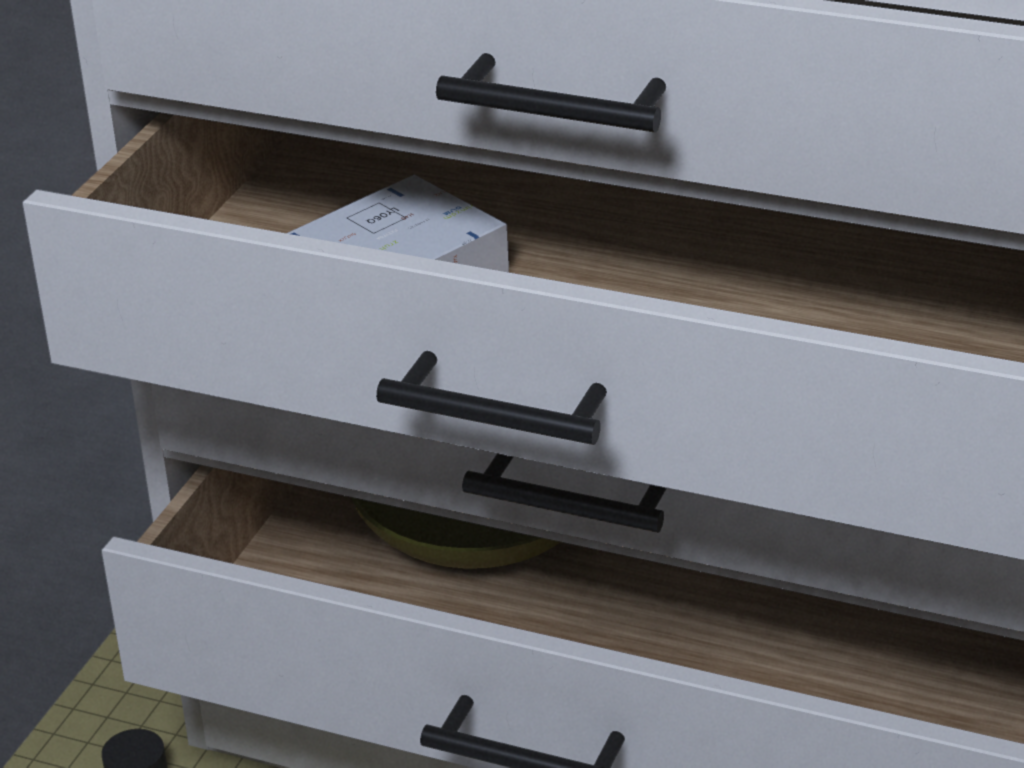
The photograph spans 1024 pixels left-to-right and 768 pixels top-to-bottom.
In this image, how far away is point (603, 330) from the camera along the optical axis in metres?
1.03

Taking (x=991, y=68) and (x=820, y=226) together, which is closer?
(x=991, y=68)

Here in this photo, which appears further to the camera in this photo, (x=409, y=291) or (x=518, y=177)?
(x=518, y=177)

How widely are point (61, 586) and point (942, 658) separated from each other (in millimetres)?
1587

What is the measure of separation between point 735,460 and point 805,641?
28.8cm

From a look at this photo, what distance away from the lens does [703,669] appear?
4.222ft

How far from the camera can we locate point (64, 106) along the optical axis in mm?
3652

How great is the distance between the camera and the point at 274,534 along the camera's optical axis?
140.0 cm

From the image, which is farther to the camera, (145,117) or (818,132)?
(145,117)

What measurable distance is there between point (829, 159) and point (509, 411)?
176 mm

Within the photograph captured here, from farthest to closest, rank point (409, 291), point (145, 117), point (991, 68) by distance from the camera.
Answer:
point (145, 117) → point (409, 291) → point (991, 68)

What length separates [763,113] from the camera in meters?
1.04

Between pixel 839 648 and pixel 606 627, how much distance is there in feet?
0.42

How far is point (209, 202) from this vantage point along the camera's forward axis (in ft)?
4.17

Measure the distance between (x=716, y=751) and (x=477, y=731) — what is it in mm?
129

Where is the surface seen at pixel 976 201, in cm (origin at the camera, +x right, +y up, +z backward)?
(19.8, 7.8, -102.2)

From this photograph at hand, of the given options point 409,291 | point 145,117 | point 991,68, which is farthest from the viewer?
point 145,117

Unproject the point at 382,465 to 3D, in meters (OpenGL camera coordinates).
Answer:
(-0.067, -0.042, -1.237)

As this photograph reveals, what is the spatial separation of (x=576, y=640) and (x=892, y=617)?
0.569ft

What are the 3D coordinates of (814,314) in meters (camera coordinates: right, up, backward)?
(0.148, 0.034, -1.173)

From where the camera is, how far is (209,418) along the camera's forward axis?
126.5cm

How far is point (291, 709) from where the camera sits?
49.68 inches

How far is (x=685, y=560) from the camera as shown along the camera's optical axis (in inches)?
47.64
